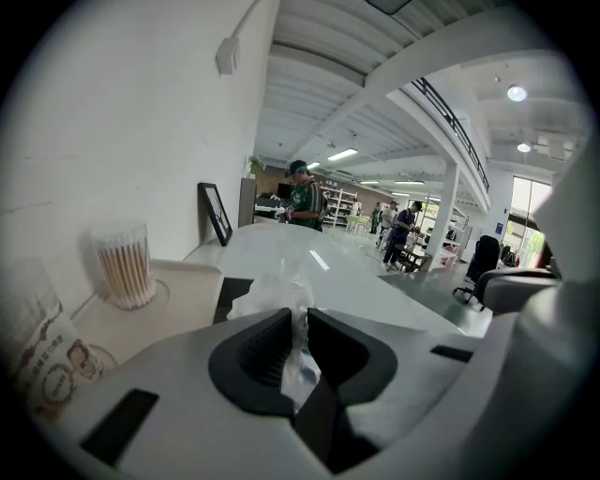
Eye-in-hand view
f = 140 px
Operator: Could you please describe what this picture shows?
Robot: A gripper with black jaws holds a piece of crumpled, translucent plastic over a white surface in a bright indoor space, with a clear container of thin sticks to the left and people in the background.
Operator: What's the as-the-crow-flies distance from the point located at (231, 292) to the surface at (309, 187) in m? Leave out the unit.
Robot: 1.418
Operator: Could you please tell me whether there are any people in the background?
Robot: Yes, there are.
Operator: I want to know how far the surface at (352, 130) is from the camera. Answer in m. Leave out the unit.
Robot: 2.446
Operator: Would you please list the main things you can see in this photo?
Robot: Gripper, crumpled clear plastic, cotton swabs, black frame, white table, people, office chair, shelves
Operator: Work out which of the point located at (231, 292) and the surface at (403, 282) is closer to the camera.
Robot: point located at (231, 292)
